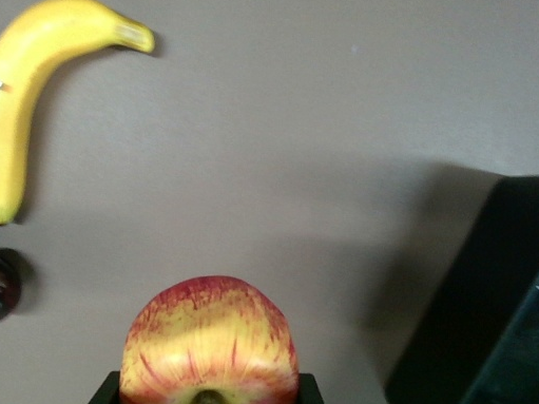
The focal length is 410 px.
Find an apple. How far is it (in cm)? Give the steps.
Pixel: (210, 367)
Edge pixels: (120, 384), (297, 384)
Span in the image = 297 - 120 = 177 px
True span: about 5.9 cm
Depth = focal length * true span / span in the image = 410 * 5.9 / 177 = 13.7 cm
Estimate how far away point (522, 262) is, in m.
0.262
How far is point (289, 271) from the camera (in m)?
0.355
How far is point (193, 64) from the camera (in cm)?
31.5
